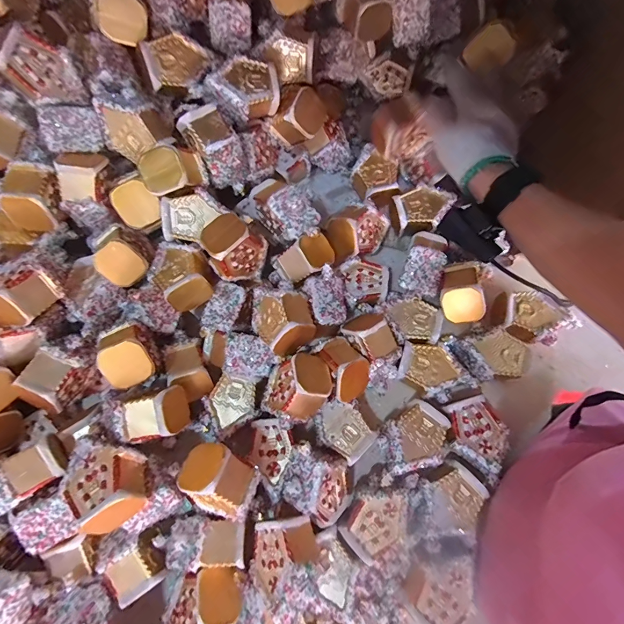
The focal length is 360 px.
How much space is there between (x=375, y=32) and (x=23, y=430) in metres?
0.73

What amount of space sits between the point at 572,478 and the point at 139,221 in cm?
48.4

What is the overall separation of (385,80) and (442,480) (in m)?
0.58

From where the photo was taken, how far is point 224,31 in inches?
17.40

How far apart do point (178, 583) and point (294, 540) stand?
152 mm

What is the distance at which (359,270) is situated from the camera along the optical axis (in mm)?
478

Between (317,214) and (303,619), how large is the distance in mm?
460

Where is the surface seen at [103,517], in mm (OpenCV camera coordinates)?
(-198, 196, 339)

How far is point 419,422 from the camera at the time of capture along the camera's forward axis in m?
0.42

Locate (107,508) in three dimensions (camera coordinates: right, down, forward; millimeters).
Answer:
(-191, 184, 333)

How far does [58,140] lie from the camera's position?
1.370ft

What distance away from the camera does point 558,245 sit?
0.30m

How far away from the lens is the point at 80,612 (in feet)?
1.16

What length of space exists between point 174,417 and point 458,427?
325mm

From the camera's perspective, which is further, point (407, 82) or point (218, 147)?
point (407, 82)

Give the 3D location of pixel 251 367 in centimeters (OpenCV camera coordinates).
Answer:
(-7.4, 6.8, 43.3)

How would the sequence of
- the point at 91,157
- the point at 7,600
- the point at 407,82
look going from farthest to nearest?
the point at 407,82, the point at 91,157, the point at 7,600

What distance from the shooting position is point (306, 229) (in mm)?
435

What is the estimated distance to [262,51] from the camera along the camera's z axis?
1.505ft

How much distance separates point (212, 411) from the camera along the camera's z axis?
43.3 centimetres

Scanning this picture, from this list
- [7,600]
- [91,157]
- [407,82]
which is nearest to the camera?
[7,600]

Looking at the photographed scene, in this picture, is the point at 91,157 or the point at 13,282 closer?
the point at 13,282

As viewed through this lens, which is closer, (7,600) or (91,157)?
(7,600)
